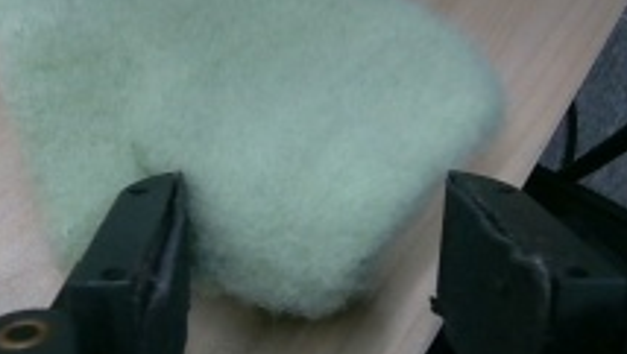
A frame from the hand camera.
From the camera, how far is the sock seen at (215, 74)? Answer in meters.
Close to 0.098 m.
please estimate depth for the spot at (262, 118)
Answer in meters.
Around 0.095 m.
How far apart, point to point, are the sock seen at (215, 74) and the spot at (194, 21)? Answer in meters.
Straight line: 0.010 m.
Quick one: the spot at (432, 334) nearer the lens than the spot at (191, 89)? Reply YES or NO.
NO.
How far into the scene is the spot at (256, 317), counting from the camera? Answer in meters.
It's roughly 0.117 m from the lens.
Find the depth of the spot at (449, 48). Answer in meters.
About 0.106 m from the camera.
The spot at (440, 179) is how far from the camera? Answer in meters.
The camera is 0.098 m from the spot at (440, 179).
